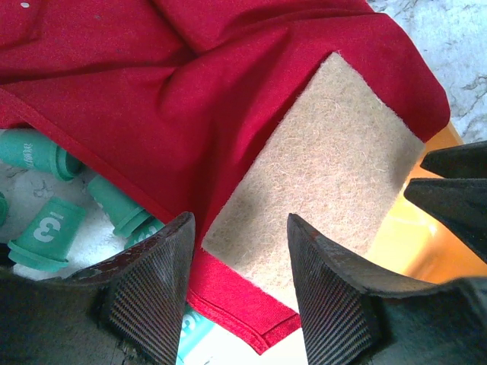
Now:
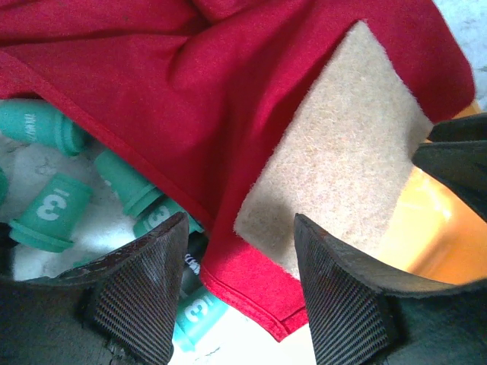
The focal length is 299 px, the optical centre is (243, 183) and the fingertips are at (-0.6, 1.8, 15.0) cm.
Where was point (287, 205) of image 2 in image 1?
[253, 227]
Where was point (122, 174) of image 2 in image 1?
[113, 197]
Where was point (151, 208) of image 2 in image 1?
[141, 228]
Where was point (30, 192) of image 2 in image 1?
[28, 214]
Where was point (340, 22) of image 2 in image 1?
[315, 54]
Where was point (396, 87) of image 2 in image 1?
[377, 110]
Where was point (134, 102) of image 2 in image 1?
[123, 129]
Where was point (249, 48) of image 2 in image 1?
[232, 78]
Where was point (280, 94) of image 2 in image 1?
[259, 122]
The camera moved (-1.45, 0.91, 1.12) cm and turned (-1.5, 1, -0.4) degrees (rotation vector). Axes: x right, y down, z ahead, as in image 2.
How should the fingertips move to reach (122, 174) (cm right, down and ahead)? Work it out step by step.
In image 1: (113, 197)
Lens distortion: small
With the camera's turn undone = (113, 197) rotated by (1.5, -1, 0.4) degrees = (107, 188)
Parallax in x = 107 - 122 = -15 px
Pixels from centre = 107 - 243 = -136 px
Depth = (focal length · move right - pixels from centre · move ahead) / parallax = (299 · (-1.45) - (-136) · 1.12) / (-15) = (-433.55 - (-152.32)) / (-15) = -281.23 / (-15) = 18.7 cm
Right of the camera = (x - centre x) · depth / focal length = (122 - 243) · 18.7 / 299 = -7.6 cm
Down from the camera = (y - centre y) · depth / focal length = (174 - 183) · 18.7 / 299 = -0.6 cm
From the fingertips = (right, down, depth) - fingertips = (-7.6, -0.6, 18.7) - (-0.6, 1.8, 15.0) = (-7.0, -2.4, 3.7) cm
Between the fingers? no
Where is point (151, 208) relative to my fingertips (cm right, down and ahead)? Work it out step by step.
In image 1: (141, 228)
Lens distortion: small
With the camera's turn undone = (141, 228) rotated by (1.5, -1, 0.4) degrees = (135, 220)
Parallax in x = 135 - 151 = -16 px
Pixels from centre = 135 - 243 = -108 px
Depth = (focal length · move right - pixels from centre · move ahead) / parallax = (299 · (-1.45) - (-108) · 1.12) / (-16) = (-433.55 - (-120.96)) / (-16) = -312.59 / (-16) = 19.5 cm
Right of the camera = (x - centre x) · depth / focal length = (151 - 243) · 19.5 / 299 = -6.0 cm
Down from the camera = (y - centre y) · depth / focal length = (208 - 183) · 19.5 / 299 = 1.6 cm
From the fingertips = (right, down, depth) - fingertips = (-6.0, 1.6, 19.5) - (-0.6, 1.8, 15.0) = (-5.4, -0.2, 4.5) cm
Between the fingers? no
